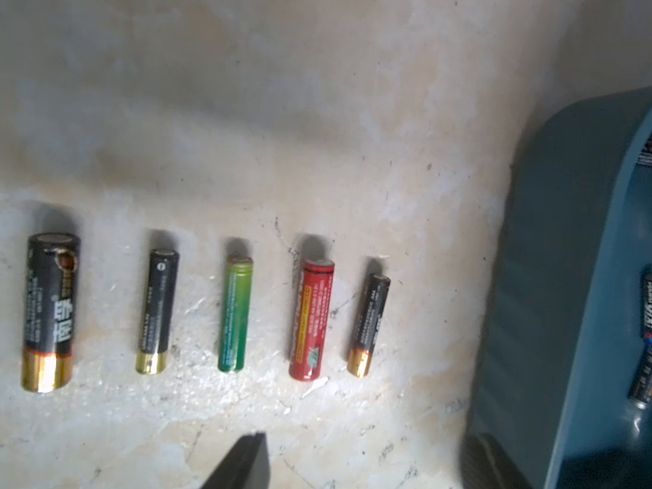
Q1. How far sideways, vertically and forward or back is the slim black battery at (162, 257) from the tool tip? Answer in cm.
A1. 7.5 centimetres left, 1.6 centimetres up, 5.8 centimetres forward.

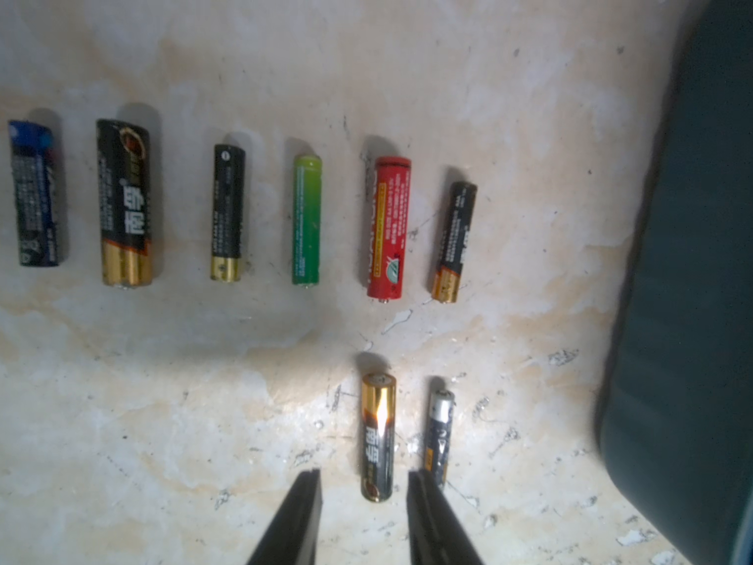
Q2. How far sideways, vertically and forward or back is the small black-and-copper battery at (379, 386) from the tool tip? Answer in cm.
A2. 0.3 centimetres right, 0.0 centimetres up, 3.9 centimetres forward.

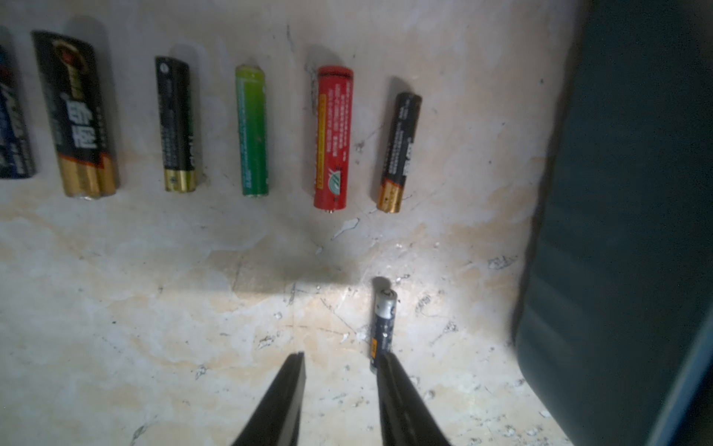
Q3. How far sideways, vertically and forward or back is the small black-and-copper battery at (402, 135) from the tool tip? Answer in cm.
A3. 2.1 centimetres right, 7.3 centimetres up, 3.7 centimetres forward.

